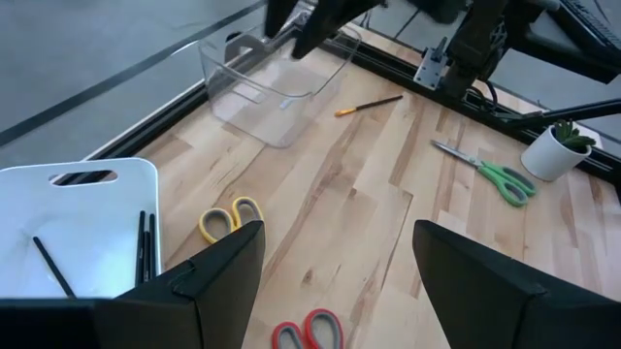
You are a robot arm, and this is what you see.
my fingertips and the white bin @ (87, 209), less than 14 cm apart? No.
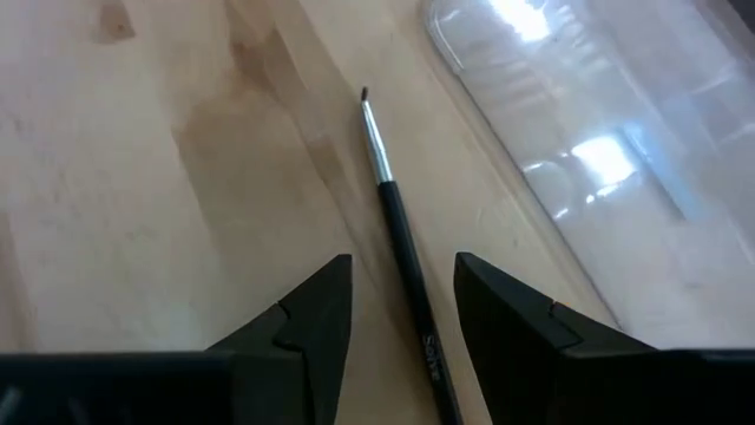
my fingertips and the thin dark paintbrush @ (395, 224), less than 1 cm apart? No.
